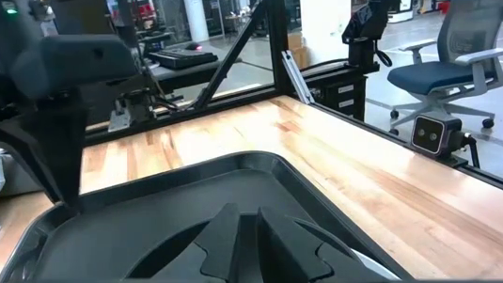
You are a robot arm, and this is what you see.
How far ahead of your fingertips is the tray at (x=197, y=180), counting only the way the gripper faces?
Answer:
0.332 metres
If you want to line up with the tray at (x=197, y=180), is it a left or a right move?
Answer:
Left
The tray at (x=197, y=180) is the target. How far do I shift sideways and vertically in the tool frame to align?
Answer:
0.045 metres left; 0.126 metres down
